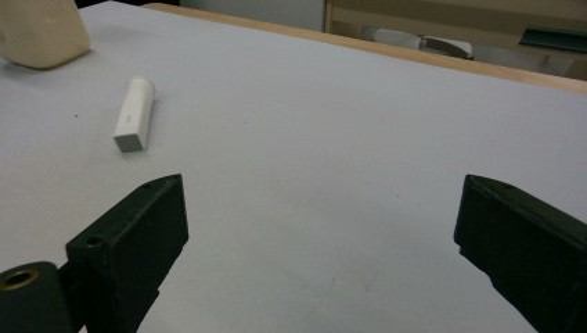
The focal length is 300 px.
the spot at pixel (123, 179) depth estimate ... 22.1 cm
depth to the spot at pixel (18, 201) ... 20.4 cm
depth to the spot at pixel (287, 253) ... 17.6 cm
